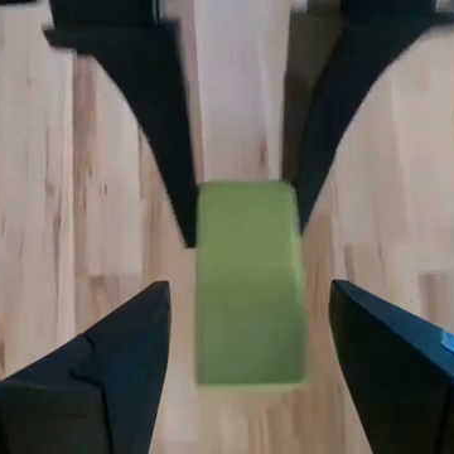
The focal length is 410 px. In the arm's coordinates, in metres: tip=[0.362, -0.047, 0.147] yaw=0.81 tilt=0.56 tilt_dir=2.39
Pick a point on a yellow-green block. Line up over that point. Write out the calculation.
Yellow-green block: at (251, 309)
Going straight down, the gripper lands at: (253, 298)
Gap right in the image ~ 0.000 m
Gap up in the image ~ -0.003 m
Image right, in the arm's axes = (cos(yaw), sin(yaw)) = (cos(0.81), sin(0.81)) = (0.689, 0.724)
Image up, in the arm's axes = (-sin(yaw), cos(yaw)) = (-0.724, 0.689)
Move = gap right * image right + gap up * image up = 0.000 * (0.689, 0.724) + (-0.003) * (-0.724, 0.689) = (0.002, -0.002) m
New position = tip + move = (0.362, -0.047) + (0.002, -0.002) = (0.364, -0.049) m
Length of the move = sqrt(0.002**2 + (-0.002)**2) = 0.003 m
Lined up before the move (within 0.02 m)? 0.003 < 0.02, so yes
